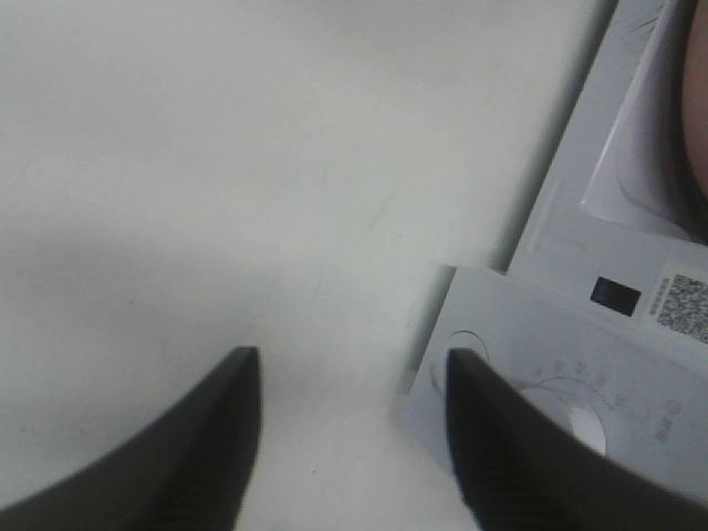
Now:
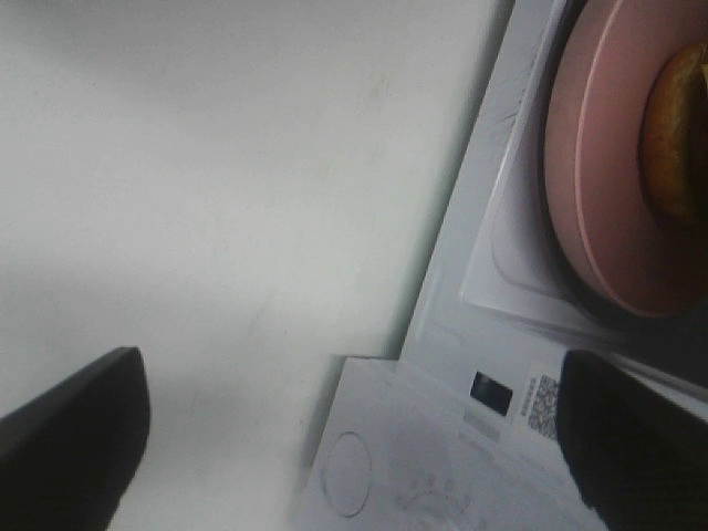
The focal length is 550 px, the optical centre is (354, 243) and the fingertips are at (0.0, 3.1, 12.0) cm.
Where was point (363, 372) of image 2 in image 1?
[476, 276]
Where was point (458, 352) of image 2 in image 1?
[578, 260]
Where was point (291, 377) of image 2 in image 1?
[402, 281]
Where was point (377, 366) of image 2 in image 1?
[492, 271]
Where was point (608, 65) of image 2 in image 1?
out of view
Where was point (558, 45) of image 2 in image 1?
out of view
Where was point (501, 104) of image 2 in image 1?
[637, 12]
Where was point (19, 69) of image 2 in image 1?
out of view
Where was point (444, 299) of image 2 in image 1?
[562, 211]
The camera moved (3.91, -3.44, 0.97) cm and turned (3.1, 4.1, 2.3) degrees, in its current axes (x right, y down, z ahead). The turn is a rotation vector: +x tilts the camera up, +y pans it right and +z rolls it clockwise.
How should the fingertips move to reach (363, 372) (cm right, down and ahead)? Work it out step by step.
In image 1: (476, 276)
Lens distortion: small
Corrected for the turn = (476, 276) rotated by (-3.1, -4.1, -2.3) degrees = (438, 301)
Shift in x = 438 - 363 = 75 px
Pixels from centre = 438 - 354 = 84 px
Depth = (focal length * move right - pixels from centre * move ahead) / shift = (550 * 3.91 - 84 * 0.97) / 75 = (2150.5 - 81.48) / 75 = 2069.02 / 75 = 27.6 cm
Right of the camera = (x - centre x) * depth / focal length = (363 - 354) * 27.6 / 550 = 0.5 cm
Down from the camera = (y - centre y) * depth / focal length = (372 - 243) * 27.6 / 550 = 6.5 cm
From the fingertips = (right, down, depth) - fingertips = (0.5, 6.5, 27.6) - (0.0, 3.1, 12.0) = (0.5, 3.4, 15.6) cm
Between the fingers? no
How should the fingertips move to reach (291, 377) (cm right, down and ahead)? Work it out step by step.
In image 1: (402, 281)
Lens distortion: small
Corrected for the turn = (402, 281) rotated by (-3.1, -4.1, -2.3) degrees = (365, 310)
Shift in x = 365 - 291 = 74 px
Pixels from centre = 365 - 354 = 11 px
Depth = (focal length * move right - pixels from centre * move ahead) / shift = (550 * 3.91 - 11 * 0.97) / 74 = (2150.5 - 10.67) / 74 = 2139.83 / 74 = 28.9 cm
Right of the camera = (x - centre x) * depth / focal length = (291 - 354) * 28.9 / 550 = -3.3 cm
Down from the camera = (y - centre y) * depth / focal length = (377 - 243) * 28.9 / 550 = 7.0 cm
From the fingertips = (right, down, depth) - fingertips = (-3.3, 7.0, 28.9) - (0.0, 3.1, 12.0) = (-3.3, 3.9, 16.9) cm
Between the fingers? no
